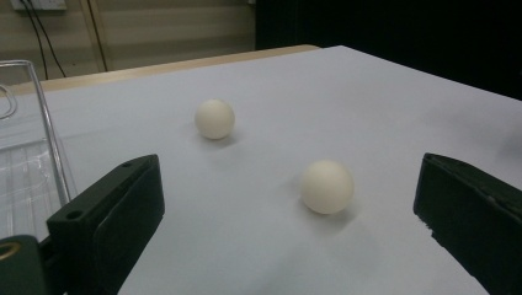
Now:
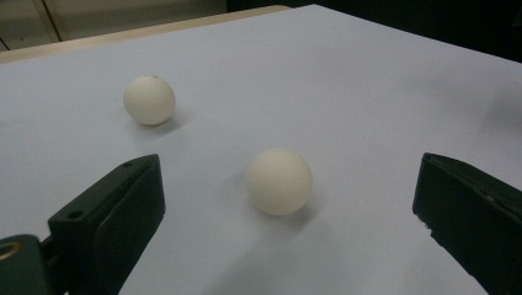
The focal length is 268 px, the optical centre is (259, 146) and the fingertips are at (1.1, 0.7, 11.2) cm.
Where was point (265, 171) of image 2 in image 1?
[318, 175]
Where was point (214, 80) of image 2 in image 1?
[261, 106]
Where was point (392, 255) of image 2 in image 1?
[420, 253]
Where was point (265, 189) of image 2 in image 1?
[317, 190]
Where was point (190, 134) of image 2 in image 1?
[246, 148]
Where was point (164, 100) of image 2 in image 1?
[227, 119]
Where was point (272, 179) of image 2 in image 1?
[324, 182]
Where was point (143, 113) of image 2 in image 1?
[211, 129]
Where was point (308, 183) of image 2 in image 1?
[351, 188]
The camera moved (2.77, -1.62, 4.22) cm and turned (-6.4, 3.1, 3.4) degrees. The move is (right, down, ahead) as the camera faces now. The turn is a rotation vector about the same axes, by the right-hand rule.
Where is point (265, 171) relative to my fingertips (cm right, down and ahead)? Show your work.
Same point in image 1: (318, 175)
Lens distortion: small
Corrected for the turn = (318, 175) rotated by (6.4, -3.1, -3.4) degrees = (303, 142)
Disparity in x = 303 - 265 = 38 px
Pixels from centre = 303 - 259 = 44 px
Depth = (focal length * move right - pixels from centre * move ahead) / disparity = (268 * 2.77 - 44 * 4.22) / 38 = (742.36 - 185.68) / 38 = 556.68 / 38 = 14.6 cm
Right of the camera = (x - centre x) * depth / focal length = (265 - 259) * 14.6 / 268 = 0.3 cm
Down from the camera = (y - centre y) * depth / focal length = (171 - 146) * 14.6 / 268 = 1.4 cm
Offset = (right, down, depth) - fingertips = (0.3, 1.4, 14.6) - (1.1, 0.7, 11.2) = (-0.8, 0.7, 3.4) cm
Is that point where the fingertips would close? no
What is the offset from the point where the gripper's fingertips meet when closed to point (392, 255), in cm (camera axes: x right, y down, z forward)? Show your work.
Same point in image 1: (420, 253)
Lens distortion: small
Corrected for the turn = (420, 253) rotated by (6.4, -3.1, -3.4) degrees = (401, 208)
Disparity in y = 208 - 255 = -47 px
Pixels from centre = 208 - 146 = 62 px
Depth = (focal length * move down - pixels from centre * move ahead) / disparity = (268 * (-1.62) - 62 * 4.22) / (-47) = (-434.16 - 261.64) / (-47) = -695.8 / (-47) = 14.8 cm
Right of the camera = (x - centre x) * depth / focal length = (392 - 259) * 14.8 / 268 = 7.3 cm
Down from the camera = (y - centre y) * depth / focal length = (255 - 146) * 14.8 / 268 = 6.0 cm
Offset = (right, down, depth) - fingertips = (7.3, 6.0, 14.8) - (1.1, 0.7, 11.2) = (6.2, 5.3, 3.6) cm
Is that point where the fingertips would close? no
